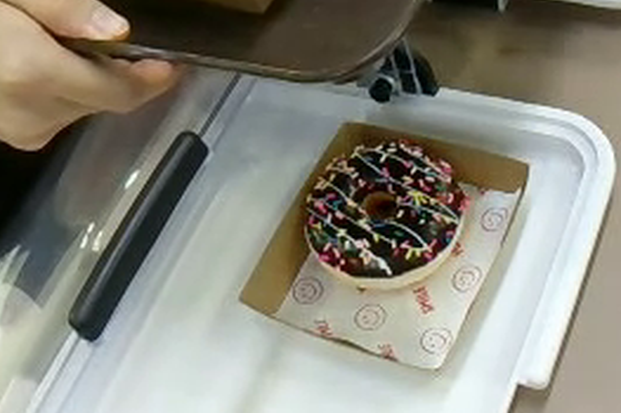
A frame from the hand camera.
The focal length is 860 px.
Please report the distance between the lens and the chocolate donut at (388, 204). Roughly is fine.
50 centimeters

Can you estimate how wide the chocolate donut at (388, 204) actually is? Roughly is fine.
9 centimeters

